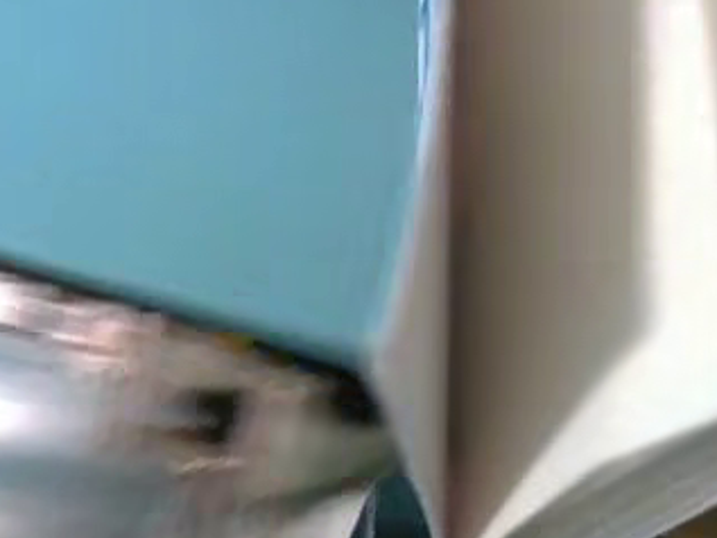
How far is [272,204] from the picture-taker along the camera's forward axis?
32.90 inches

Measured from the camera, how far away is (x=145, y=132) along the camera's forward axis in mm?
810

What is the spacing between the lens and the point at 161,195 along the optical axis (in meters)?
0.833

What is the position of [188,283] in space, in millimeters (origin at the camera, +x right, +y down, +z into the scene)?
(-157, 16, 871)

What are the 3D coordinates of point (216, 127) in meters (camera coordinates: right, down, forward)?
(-0.120, -0.119, 0.807)

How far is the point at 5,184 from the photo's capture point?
0.831m

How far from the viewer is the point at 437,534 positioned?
74mm

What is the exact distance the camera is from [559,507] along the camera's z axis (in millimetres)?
70

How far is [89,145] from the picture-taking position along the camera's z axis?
0.815m

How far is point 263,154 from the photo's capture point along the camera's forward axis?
817 mm

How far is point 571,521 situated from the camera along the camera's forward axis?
0.070 m
